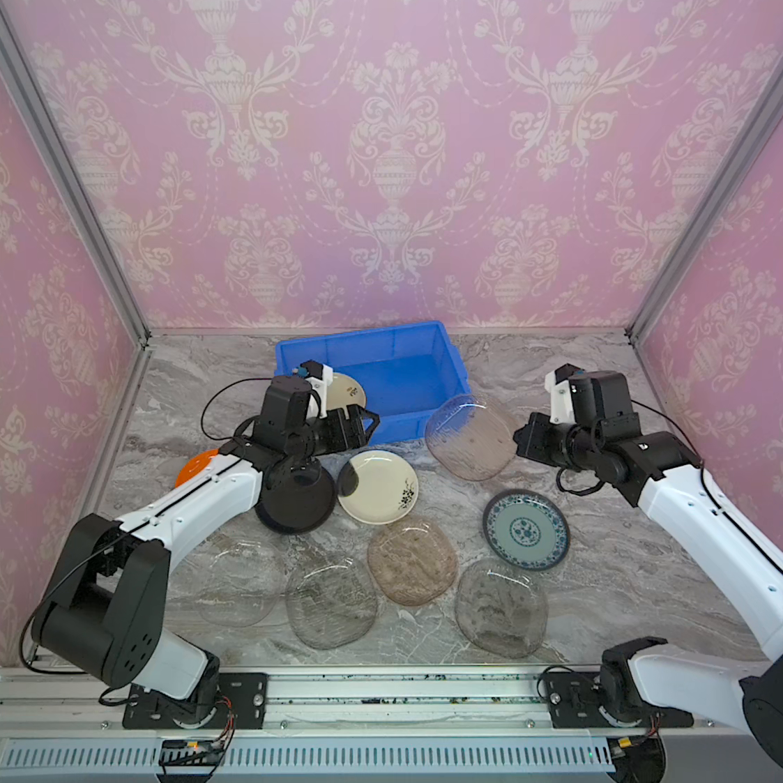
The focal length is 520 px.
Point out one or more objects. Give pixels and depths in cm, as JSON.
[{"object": "clear glass plate", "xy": [496, 597], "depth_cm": 84.9}, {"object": "clear glass plate", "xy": [332, 604], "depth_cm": 84.5}, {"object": "blue patterned porcelain plate", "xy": [523, 528], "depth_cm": 92.1}, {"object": "clear glass plate", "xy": [243, 590], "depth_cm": 86.1}]
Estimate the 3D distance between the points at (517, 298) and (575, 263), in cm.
14.4
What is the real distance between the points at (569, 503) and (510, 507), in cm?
11.2
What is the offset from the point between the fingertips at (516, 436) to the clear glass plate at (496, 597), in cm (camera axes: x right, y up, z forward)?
-2.8, -26.6, 1.8
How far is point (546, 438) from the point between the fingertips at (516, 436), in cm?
10.8
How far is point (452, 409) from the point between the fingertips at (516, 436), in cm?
11.0
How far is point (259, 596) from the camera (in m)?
0.856
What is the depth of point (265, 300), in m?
1.209
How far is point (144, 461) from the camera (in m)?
1.023
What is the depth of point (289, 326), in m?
1.268
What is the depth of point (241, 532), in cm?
92.6
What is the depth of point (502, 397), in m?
1.117
